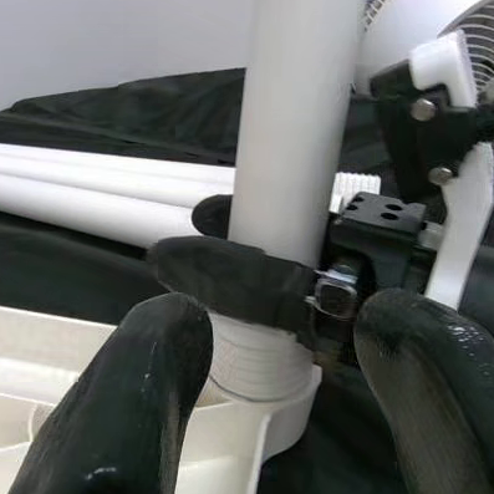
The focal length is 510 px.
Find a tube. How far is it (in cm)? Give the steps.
Location: (131, 220)
Endpoints: (34, 219), (41, 182)
Size in pixels = sqrt((41 - 34)**2 + (219 - 182)**2) = 38 px
Physical size ~ 2.7 cm
Distance = focal length * physical size / size in pixels = 510 * 2.7 / 38 = 36.2 cm
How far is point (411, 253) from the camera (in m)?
0.159
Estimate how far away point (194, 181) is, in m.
0.372
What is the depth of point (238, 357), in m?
0.188
